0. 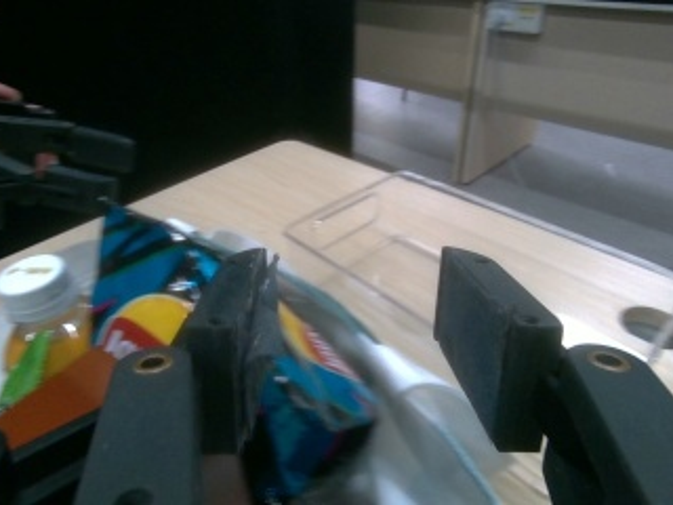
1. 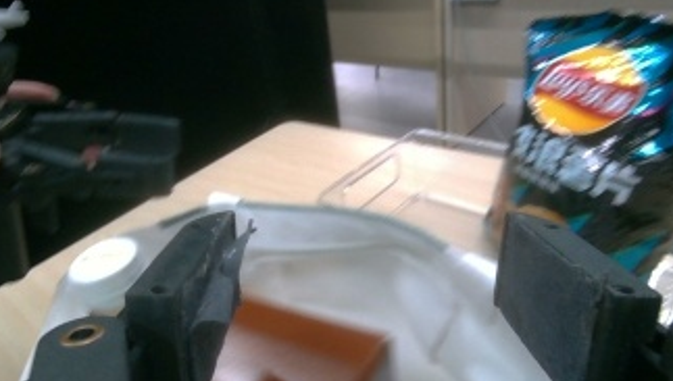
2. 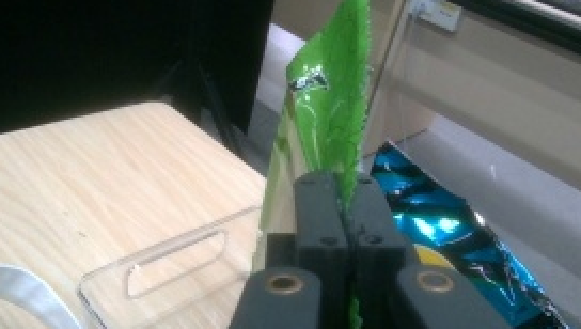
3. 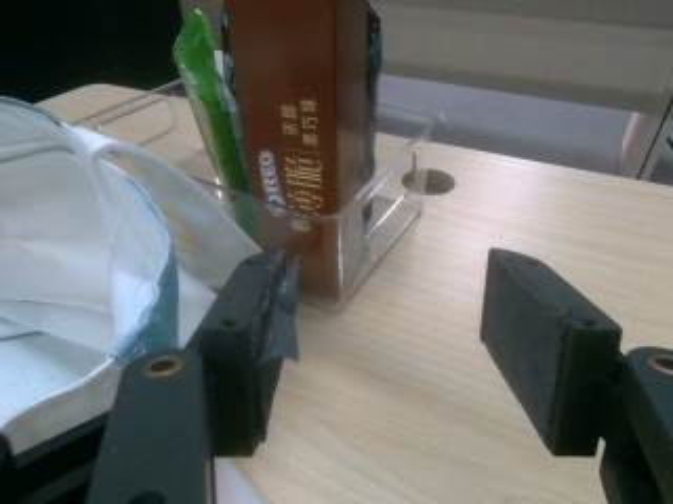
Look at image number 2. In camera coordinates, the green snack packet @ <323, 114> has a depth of 122 mm.
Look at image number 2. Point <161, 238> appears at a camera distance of 423 mm.
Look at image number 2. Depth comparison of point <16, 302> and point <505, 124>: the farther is point <505, 124>.
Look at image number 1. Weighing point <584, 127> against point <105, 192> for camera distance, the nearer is point <105, 192>.
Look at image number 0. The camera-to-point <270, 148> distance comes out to 702 mm.
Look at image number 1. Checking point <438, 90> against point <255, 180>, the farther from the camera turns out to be point <438, 90>.
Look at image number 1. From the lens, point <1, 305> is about 437 mm away.
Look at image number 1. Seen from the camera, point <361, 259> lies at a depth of 258 mm.
